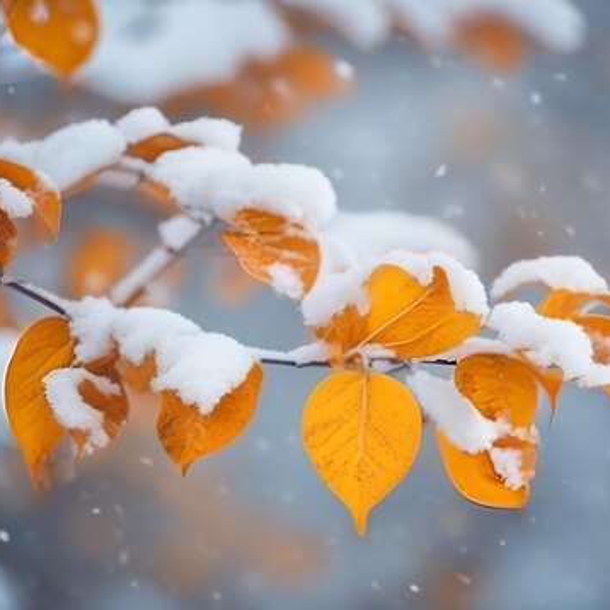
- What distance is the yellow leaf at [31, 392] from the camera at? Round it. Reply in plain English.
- The distance from the camera to the yellow leaf at [31, 392] is 0.45m.
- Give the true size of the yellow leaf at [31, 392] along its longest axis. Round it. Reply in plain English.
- Tip to tip, the yellow leaf at [31, 392] measures about 0.06m.
